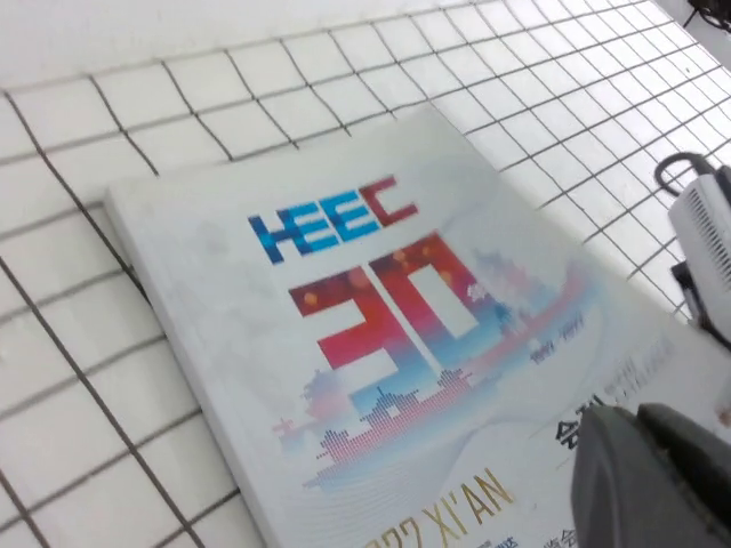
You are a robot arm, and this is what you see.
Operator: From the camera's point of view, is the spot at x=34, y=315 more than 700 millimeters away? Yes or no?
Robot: no
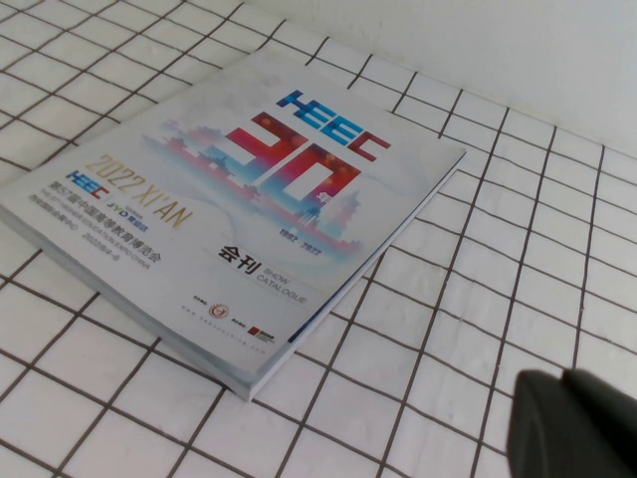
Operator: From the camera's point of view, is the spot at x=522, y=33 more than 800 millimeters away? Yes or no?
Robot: no
